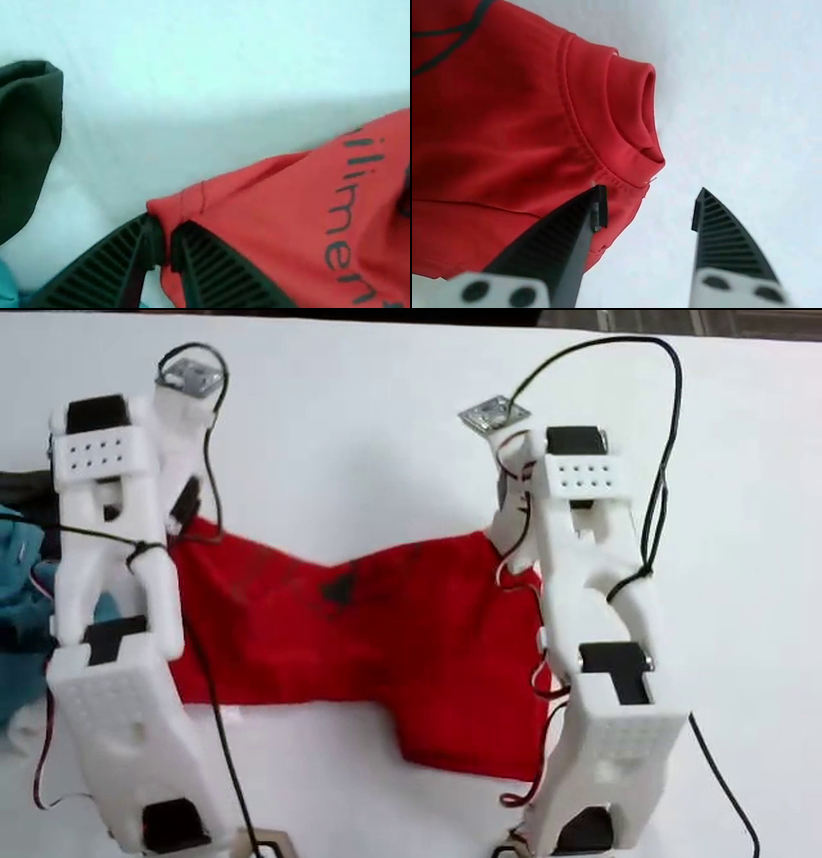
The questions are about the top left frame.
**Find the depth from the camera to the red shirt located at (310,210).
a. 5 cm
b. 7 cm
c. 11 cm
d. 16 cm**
d

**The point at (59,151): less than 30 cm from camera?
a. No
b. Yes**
b

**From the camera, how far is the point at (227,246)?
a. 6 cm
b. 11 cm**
b

